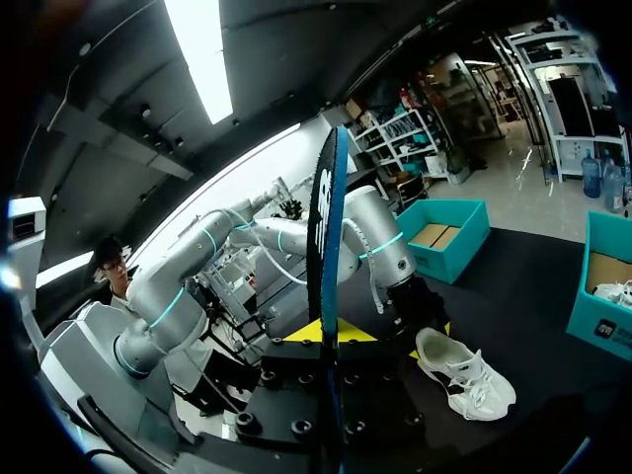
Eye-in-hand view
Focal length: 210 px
[INFO] point 451,84 observed depth: 11.4 feet
[INFO] viewer distance to point 286,266: 5.5 feet
[INFO] point 264,155 depth beyond point 207,333: 9.9 feet
